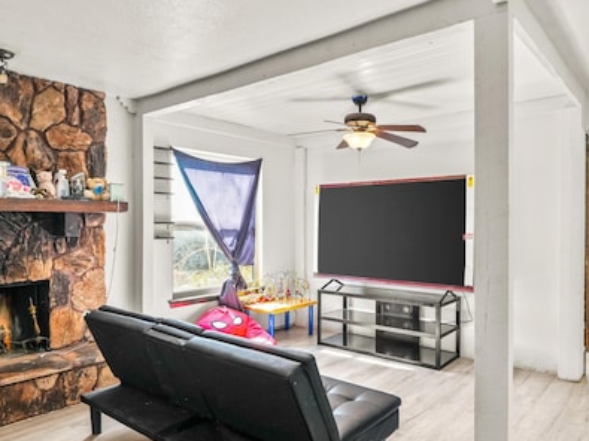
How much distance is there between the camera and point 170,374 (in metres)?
2.59

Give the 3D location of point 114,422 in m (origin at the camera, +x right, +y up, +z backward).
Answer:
(-1.22, -1.39, -3.25)

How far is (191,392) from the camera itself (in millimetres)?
2517

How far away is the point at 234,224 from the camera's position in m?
5.41

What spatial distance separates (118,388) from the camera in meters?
3.11

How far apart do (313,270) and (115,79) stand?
3.24 m

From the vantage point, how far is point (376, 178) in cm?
542

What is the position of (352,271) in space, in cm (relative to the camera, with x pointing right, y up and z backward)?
(70, -61, -544)

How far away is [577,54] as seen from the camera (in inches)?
118

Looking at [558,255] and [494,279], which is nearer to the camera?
[494,279]

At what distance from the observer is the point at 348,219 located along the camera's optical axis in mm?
5513

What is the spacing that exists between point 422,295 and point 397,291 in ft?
1.17

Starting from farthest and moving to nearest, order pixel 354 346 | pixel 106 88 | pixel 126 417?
pixel 354 346 → pixel 106 88 → pixel 126 417

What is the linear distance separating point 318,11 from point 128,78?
6.17ft

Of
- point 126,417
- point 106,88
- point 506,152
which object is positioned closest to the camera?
point 506,152

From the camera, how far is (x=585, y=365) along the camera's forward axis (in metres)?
4.16

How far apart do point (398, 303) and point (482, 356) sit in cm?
252

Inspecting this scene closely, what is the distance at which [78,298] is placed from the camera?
401 cm

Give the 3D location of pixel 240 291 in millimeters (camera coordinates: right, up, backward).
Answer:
(-607, -827, -5450)

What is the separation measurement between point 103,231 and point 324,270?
2599mm

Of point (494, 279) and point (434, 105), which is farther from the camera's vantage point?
point (434, 105)

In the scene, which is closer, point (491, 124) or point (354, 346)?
point (491, 124)

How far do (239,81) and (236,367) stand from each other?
83.1 inches
